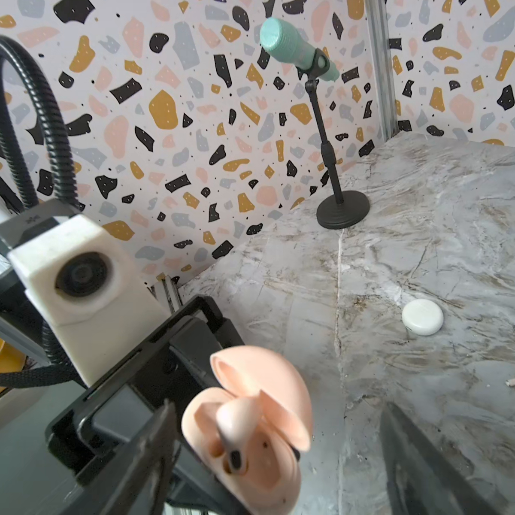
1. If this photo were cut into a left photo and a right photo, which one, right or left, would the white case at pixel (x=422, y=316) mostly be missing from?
left
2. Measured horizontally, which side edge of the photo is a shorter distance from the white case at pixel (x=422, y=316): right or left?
right
